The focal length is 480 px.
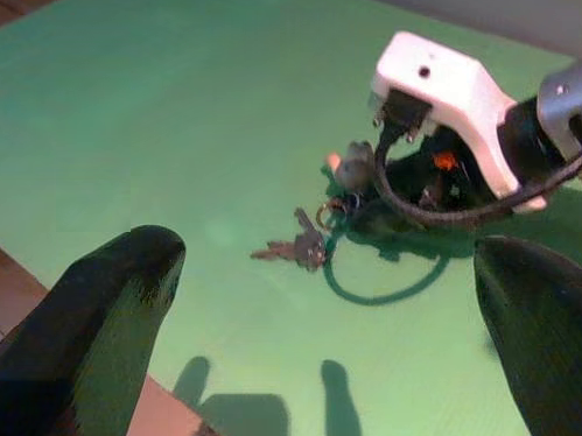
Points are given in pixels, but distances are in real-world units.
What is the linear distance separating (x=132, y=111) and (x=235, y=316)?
0.217 metres

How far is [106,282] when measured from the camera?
7.2 centimetres

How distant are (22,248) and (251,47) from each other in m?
0.273

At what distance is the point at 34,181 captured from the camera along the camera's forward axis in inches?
13.60

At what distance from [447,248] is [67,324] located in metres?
0.266

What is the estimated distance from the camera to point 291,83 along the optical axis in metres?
0.411

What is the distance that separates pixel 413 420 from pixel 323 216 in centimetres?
13.5

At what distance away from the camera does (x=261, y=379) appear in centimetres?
24.8

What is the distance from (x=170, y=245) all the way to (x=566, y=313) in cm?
7.2

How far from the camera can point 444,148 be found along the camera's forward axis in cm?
23.1

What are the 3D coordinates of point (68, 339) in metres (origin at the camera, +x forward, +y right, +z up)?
(0.061, -0.029, -0.016)

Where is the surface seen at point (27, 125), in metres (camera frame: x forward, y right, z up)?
(0.388, -0.219, 0.077)

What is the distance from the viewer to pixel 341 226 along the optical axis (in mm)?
308

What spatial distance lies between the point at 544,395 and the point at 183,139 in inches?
13.03

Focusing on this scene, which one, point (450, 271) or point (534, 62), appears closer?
point (450, 271)

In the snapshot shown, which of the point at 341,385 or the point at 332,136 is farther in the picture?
the point at 332,136

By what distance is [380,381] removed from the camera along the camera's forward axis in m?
0.246

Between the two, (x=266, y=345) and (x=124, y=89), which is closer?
(x=266, y=345)

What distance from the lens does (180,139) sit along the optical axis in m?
0.369

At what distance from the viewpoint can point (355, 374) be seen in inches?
9.80

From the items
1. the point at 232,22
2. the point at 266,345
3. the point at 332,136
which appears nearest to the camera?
the point at 266,345

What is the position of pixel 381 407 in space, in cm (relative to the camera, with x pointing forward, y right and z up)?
(23.8, 4.6, -9.5)

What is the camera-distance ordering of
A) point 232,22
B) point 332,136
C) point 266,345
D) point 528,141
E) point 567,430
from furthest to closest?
point 232,22, point 332,136, point 266,345, point 528,141, point 567,430
